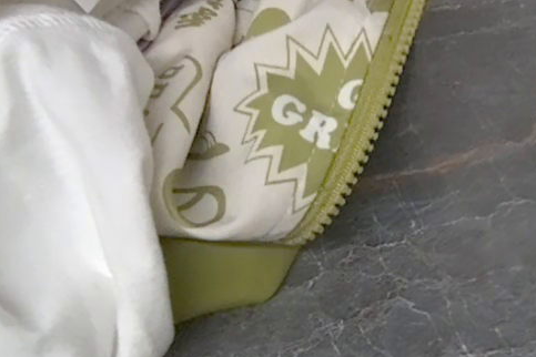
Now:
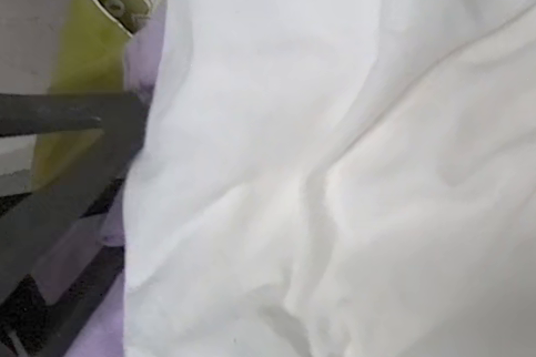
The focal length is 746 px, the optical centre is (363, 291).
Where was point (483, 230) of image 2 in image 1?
out of view
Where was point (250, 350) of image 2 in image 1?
out of view
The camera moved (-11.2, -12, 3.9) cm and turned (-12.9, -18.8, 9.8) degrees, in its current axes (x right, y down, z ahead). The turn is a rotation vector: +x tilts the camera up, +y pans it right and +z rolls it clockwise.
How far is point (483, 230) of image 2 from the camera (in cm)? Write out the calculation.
Match in image 1: out of view, so can't triangulate
Depth ≈ 18.8 cm
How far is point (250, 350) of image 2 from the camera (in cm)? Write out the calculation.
Match in image 1: out of view, so can't triangulate
Depth ≈ 21.9 cm
